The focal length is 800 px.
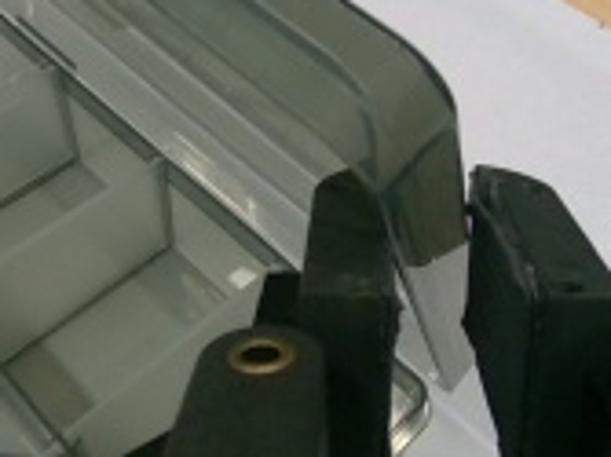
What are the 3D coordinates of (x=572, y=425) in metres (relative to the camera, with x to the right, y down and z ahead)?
(0.026, 0.019, 0.077)

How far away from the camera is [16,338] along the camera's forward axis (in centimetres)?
22.5

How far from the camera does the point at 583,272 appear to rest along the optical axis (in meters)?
0.075

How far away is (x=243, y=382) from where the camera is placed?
0.213ft

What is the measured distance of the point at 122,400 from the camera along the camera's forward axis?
182 mm

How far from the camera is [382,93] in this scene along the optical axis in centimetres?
7.8

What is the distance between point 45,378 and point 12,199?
0.214 ft

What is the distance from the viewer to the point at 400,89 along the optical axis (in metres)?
0.078

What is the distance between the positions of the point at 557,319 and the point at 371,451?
2.1cm

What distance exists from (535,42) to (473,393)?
165 millimetres

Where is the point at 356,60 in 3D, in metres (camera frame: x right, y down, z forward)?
(0.005, -0.017, 0.079)

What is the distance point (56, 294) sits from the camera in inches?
8.90

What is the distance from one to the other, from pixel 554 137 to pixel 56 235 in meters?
0.183

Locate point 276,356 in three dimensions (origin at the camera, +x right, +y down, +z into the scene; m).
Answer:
(-0.002, 0.011, 0.068)

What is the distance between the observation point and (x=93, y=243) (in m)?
0.223

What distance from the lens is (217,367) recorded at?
6.6 cm
